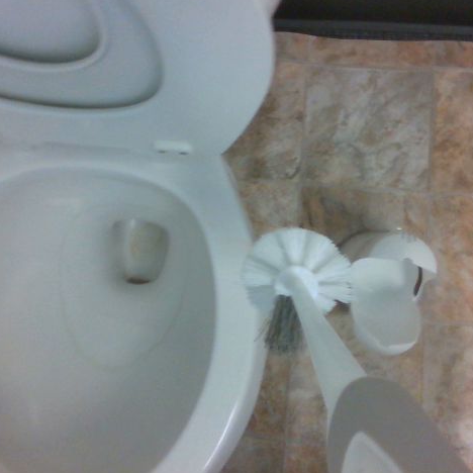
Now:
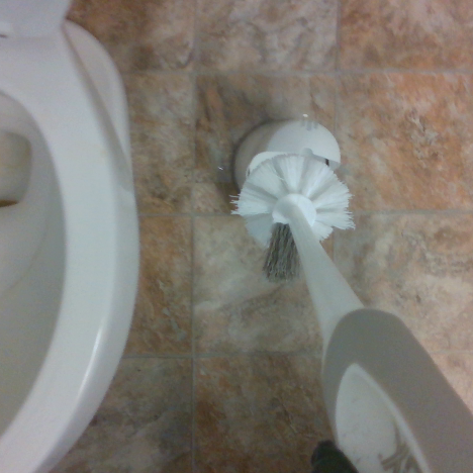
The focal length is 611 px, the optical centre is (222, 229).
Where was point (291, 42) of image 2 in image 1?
[387, 164]
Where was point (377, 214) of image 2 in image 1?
[466, 326]
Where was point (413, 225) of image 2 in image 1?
out of view
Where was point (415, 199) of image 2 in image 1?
out of view
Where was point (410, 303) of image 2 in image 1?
out of view
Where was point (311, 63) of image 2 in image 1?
[405, 182]
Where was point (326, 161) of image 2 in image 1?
[424, 270]
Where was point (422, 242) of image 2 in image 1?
out of view
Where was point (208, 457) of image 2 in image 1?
out of view
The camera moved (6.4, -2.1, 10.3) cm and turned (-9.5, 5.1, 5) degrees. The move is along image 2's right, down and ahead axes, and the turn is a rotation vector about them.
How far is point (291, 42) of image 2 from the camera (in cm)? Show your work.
In image 1: (387, 164)
Lens distortion: small
Without the rotation = (387, 164) rotated by (9.5, -5.1, -5) degrees = (324, 49)
Disparity in x = 324 - 291 = 33 px
Pixels from centre = 324 - 222 = 102 px
Depth = (focal length × move right - pixels from centre × move ahead) / disparity = (611 × 6.4 - 102 × 10.3) / 33 = (3910.4 - 1050.6) / 33 = 2859.8 / 33 = 86.7 cm
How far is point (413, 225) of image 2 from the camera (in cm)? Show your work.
In image 1: out of view, so can't triangulate
Depth by eye ≈ 85.4 cm
